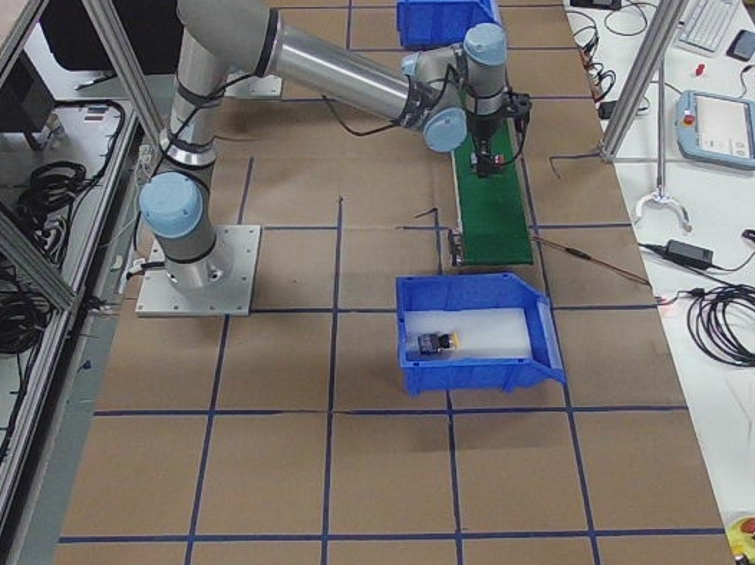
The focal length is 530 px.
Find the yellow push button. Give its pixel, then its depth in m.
(428, 343), 1.073 m
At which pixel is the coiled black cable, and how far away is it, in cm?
(741, 324), 123.8 cm
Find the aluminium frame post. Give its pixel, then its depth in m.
(663, 27), 1.097 m
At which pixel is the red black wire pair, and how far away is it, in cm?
(566, 248), 125.9 cm
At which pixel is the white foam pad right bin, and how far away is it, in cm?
(484, 334), 111.2 cm
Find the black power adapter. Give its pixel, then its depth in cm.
(696, 255), 131.6 cm
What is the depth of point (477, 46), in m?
0.936
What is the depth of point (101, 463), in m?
1.011
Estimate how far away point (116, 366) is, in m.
1.115
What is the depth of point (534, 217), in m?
1.305
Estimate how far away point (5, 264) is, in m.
1.981
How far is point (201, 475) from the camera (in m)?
1.002
